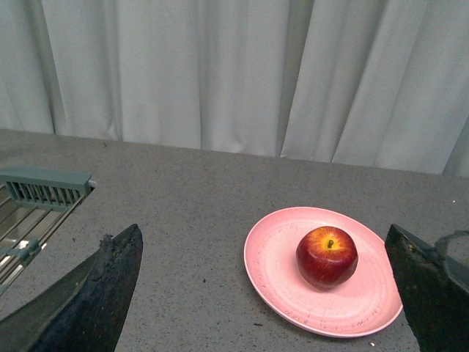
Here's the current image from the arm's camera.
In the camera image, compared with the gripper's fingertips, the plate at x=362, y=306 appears lower.
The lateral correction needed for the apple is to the right.
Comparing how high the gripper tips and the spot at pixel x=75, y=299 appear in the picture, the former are higher.
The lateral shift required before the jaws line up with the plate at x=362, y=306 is 16 cm to the right.
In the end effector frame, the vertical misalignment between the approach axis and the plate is 27 cm down.
